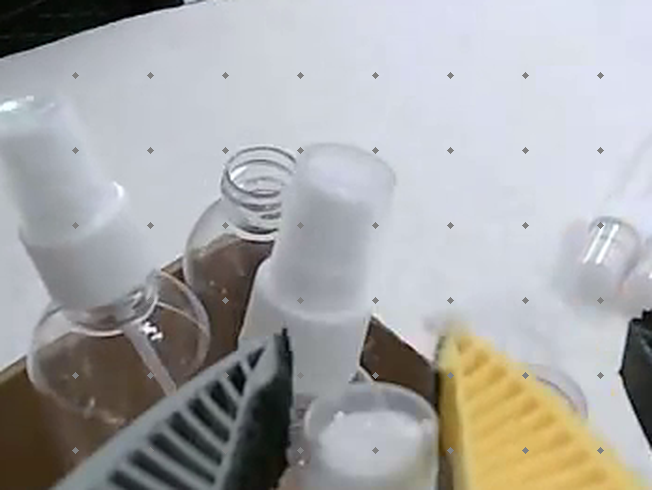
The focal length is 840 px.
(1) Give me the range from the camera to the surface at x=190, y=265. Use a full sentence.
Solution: From the viewpoint of this photo, the surface at x=190, y=265 is 22.9 cm away.
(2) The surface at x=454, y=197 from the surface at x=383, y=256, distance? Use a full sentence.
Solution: The 3D distance between the surface at x=454, y=197 and the surface at x=383, y=256 comes to 4.9 cm.
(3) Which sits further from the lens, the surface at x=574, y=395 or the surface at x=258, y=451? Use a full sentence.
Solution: Of the pair the surface at x=258, y=451 and the surface at x=574, y=395, the one farther out is the surface at x=574, y=395.
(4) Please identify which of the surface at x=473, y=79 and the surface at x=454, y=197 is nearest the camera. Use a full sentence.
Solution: The surface at x=473, y=79 and the surface at x=454, y=197 differ in depth, and the closer of them is the surface at x=454, y=197.
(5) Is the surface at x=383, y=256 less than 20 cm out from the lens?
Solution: no
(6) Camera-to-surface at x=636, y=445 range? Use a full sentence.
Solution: From the look of it, the surface at x=636, y=445 is 29.4 cm from the camera.
